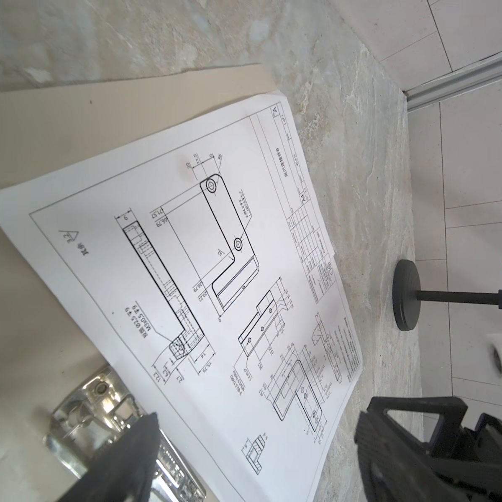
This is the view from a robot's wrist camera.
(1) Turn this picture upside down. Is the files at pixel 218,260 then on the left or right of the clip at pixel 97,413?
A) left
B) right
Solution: A) left
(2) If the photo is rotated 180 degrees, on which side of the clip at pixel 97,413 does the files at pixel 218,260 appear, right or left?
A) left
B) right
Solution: A) left
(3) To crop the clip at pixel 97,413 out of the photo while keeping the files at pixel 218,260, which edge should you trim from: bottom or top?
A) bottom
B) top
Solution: A) bottom
